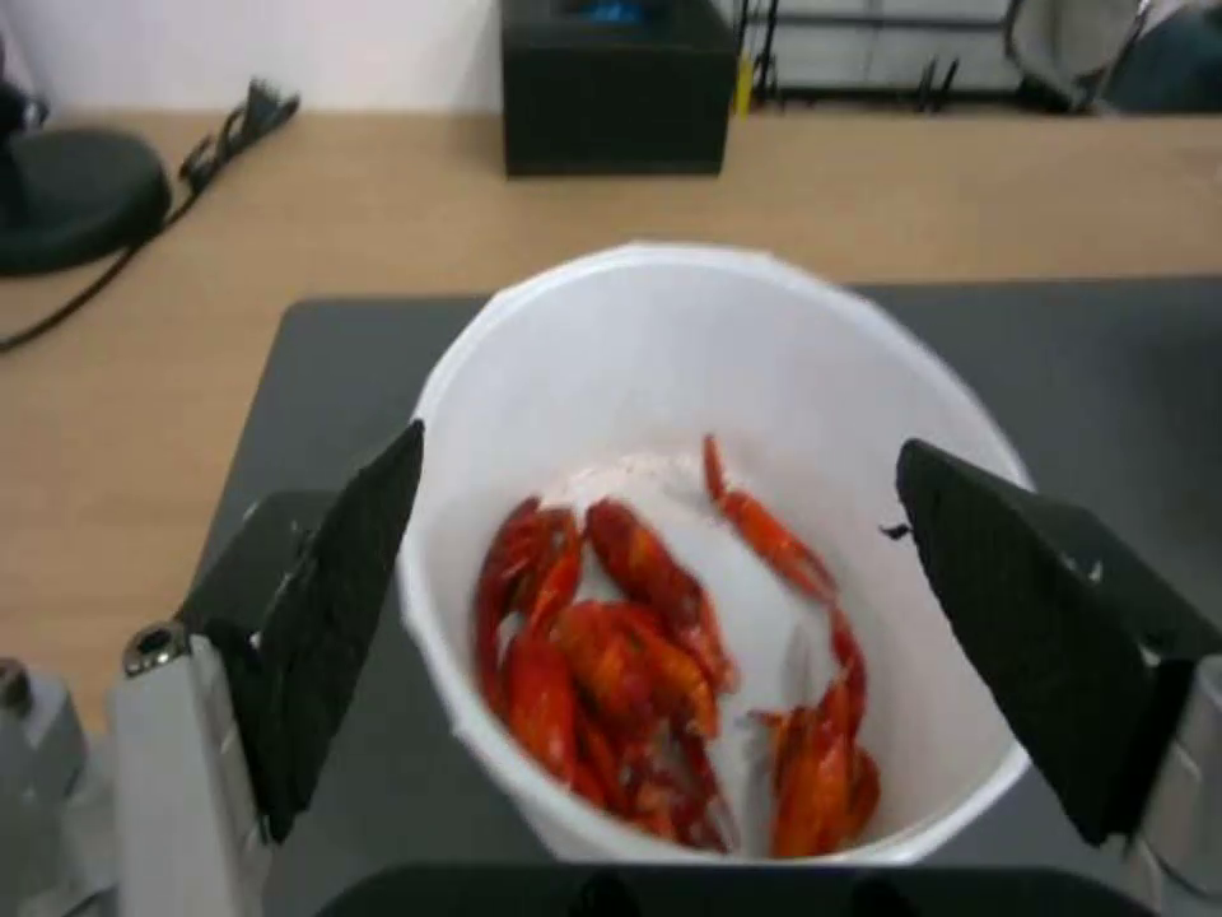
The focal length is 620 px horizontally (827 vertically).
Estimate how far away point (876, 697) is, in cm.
26.3
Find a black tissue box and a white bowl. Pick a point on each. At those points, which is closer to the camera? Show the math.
Black tissue box: pixel (618, 87), depth ≈ 52.9 cm
White bowl: pixel (583, 390), depth ≈ 31.2 cm
Compare the depths: 31.2 < 52.9
Closer to the camera: white bowl
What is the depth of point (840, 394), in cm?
29.2
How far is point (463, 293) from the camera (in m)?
0.453
